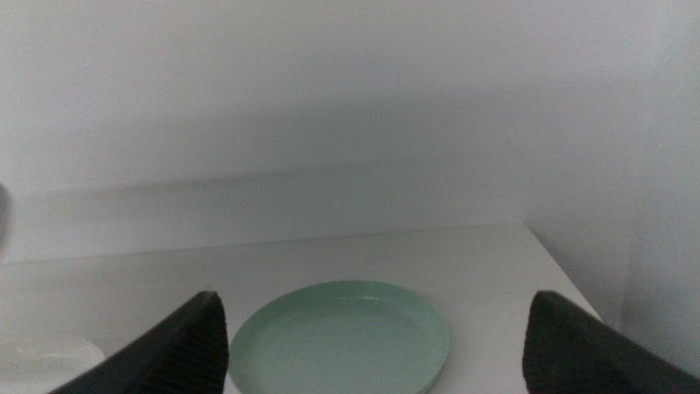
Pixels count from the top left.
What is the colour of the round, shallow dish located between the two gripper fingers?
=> The dish is pale green.
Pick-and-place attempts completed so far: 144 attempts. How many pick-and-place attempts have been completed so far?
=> A total of 144 attempts have been completed so far.
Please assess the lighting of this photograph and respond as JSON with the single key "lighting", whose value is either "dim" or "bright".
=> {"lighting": "dim"}
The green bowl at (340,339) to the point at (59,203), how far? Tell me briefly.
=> Around 453 mm, point to point.
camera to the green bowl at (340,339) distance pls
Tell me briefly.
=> Approximately 453 mm.
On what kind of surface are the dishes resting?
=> The dishes are resting on a plain, flat, whitish surface.
